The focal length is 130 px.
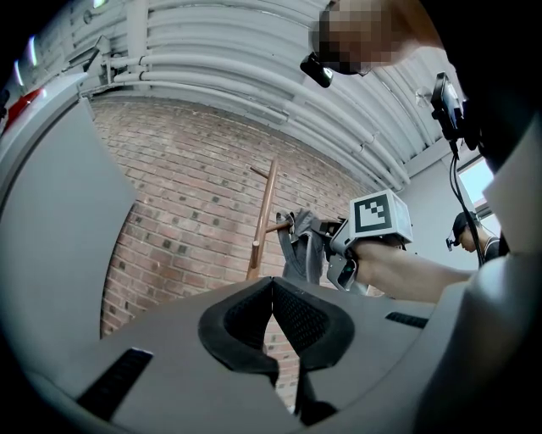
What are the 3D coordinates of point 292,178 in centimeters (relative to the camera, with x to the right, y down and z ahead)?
(16.1, -28.9, 93.6)

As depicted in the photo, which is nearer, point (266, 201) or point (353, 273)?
point (353, 273)

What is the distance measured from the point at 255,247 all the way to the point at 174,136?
3.259 ft

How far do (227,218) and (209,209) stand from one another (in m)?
0.104

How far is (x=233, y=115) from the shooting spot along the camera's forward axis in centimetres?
98.4

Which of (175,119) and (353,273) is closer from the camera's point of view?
(353,273)

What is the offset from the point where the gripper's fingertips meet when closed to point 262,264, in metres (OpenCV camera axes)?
(-0.055, 0.194, 0.518)

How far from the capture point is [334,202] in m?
1.036

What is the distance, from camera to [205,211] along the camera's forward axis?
615mm

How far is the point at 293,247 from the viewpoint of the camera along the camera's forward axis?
0.297 metres

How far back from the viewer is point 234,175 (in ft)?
2.478

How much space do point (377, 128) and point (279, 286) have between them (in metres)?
2.012

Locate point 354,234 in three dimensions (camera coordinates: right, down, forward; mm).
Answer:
(117, 25, 161)

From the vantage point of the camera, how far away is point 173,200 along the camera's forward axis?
56.7cm

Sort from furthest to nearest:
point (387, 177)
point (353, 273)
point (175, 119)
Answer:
point (387, 177) → point (175, 119) → point (353, 273)

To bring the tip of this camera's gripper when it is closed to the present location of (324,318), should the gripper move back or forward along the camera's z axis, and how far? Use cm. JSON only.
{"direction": "back", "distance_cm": 5.7}

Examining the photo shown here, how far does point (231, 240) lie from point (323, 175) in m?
0.990

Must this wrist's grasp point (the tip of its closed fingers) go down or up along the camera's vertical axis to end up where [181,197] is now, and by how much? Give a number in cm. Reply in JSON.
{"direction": "up", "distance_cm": 15.6}

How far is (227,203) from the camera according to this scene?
0.676m

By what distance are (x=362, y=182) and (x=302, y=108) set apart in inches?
47.21

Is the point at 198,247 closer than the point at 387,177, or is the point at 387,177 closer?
the point at 198,247

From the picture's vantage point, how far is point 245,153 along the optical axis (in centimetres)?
85.6

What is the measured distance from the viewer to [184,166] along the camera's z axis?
0.648 metres

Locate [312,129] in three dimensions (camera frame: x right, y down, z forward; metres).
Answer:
(0.431, -0.906, 1.140)

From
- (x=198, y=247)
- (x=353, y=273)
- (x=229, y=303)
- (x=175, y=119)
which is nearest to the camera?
(x=229, y=303)

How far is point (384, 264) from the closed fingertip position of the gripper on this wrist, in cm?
14.4

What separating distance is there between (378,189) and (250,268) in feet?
7.113
